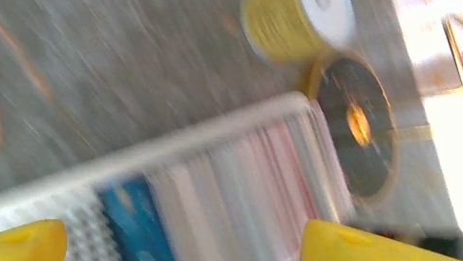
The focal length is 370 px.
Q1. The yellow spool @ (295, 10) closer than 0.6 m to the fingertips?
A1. Yes

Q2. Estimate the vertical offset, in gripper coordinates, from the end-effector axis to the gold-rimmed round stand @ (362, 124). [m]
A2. down by 0.117

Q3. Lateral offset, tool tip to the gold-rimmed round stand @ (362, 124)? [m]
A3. right by 0.180

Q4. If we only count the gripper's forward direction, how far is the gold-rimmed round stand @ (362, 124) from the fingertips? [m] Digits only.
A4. 0.258

